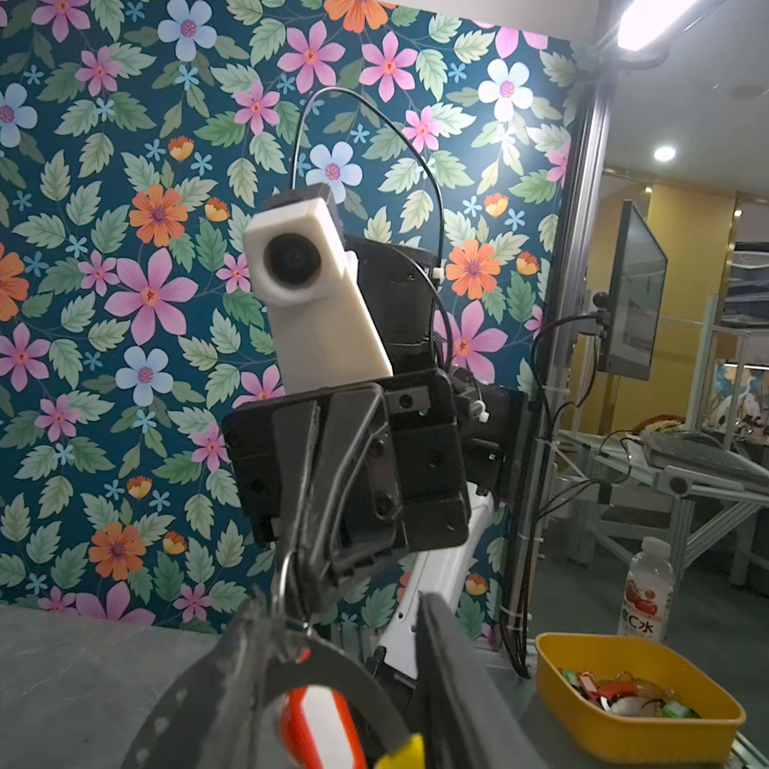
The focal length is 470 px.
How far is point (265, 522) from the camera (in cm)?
22.4
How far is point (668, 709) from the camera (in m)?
0.660
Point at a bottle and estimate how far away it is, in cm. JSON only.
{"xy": [649, 583], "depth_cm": 78.5}
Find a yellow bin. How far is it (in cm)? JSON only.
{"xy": [617, 738], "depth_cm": 56.8}
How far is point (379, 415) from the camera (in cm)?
19.0
